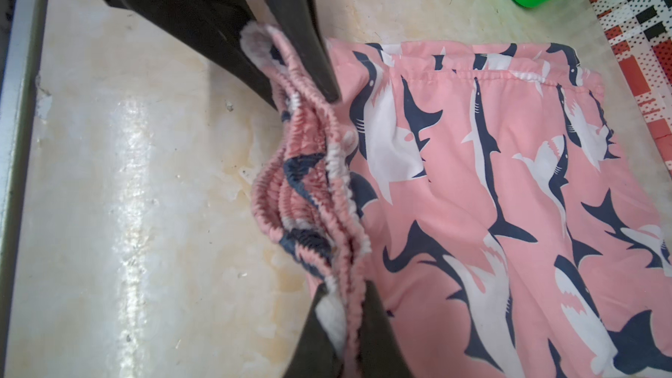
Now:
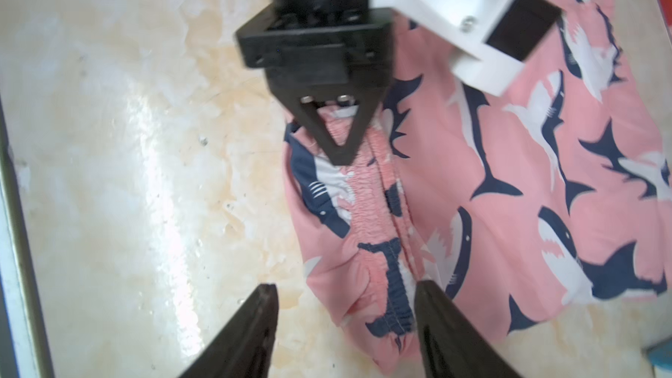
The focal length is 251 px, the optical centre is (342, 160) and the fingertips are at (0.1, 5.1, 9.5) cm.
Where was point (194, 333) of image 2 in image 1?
[185, 303]
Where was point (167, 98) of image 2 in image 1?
[203, 63]
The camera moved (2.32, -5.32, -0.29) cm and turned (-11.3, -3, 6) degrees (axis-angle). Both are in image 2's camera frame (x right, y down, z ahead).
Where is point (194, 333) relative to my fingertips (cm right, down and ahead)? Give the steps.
In image 1: (185, 303)
Lens distortion: small
Without the rotation = (185, 303) rotated by (11.3, 3, -6) degrees = (227, 253)
Disparity in y = 253 − 333 = -80 px
Pixels from centre = 253 − 160 = 93 px
Depth = (focal length × move down − pixels from centre × move ahead) / disparity = (251 × (-5.32) − 93 × (-0.29)) / (-80) = (-1335.32 − (-26.97)) / (-80) = -1308.35 / (-80) = 16.4 cm
Right of the camera ≈ -9.7 cm
Down from the camera ≈ 10.5 cm
From the fingertips = (right, down, depth) − fingertips = (-9.7, 10.5, 16.4) − (0.1, 5.1, 9.5) = (-9.8, 5.4, 6.9) cm
Between the fingers? no
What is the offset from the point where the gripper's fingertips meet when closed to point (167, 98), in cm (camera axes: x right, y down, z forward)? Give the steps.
In image 1: (203, 63)
Lens distortion: small
Without the rotation = (203, 63) rotated by (11.3, 3, -6) degrees = (195, 21)
Disparity in y = 21 − 98 = -77 px
Pixels from centre = 21 − 160 = -139 px
Depth = (focal length × move down − pixels from centre × move ahead) / disparity = (251 × (-5.32) − (-139) × (-0.29)) / (-77) = (-1335.32 − 40.31) / (-77) = -1375.63 / (-77) = 17.9 cm
Right of the camera ≈ -12.5 cm
Down from the camera ≈ -4.1 cm
From the fingertips = (right, down, depth) − fingertips = (-12.5, -4.1, 17.9) − (0.1, 5.1, 9.5) = (-12.6, -9.2, 8.4) cm
Between the fingers? no
